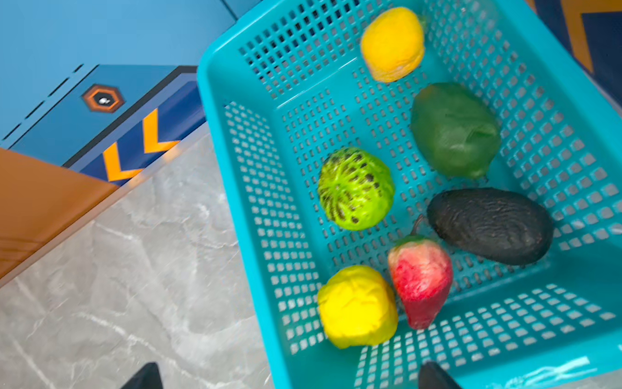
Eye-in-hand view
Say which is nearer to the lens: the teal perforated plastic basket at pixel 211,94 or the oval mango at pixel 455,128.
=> Looks like the oval mango.
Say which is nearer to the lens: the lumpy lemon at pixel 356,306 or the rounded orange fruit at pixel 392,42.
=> Looks like the lumpy lemon.
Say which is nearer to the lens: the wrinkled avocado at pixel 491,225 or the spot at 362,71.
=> Looks like the wrinkled avocado at pixel 491,225.
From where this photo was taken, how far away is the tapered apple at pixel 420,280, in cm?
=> It's 25.4 cm away.
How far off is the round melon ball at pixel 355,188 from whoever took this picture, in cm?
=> 27.5 cm, roughly.
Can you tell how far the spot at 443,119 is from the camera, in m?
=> I'd say 0.274 m.
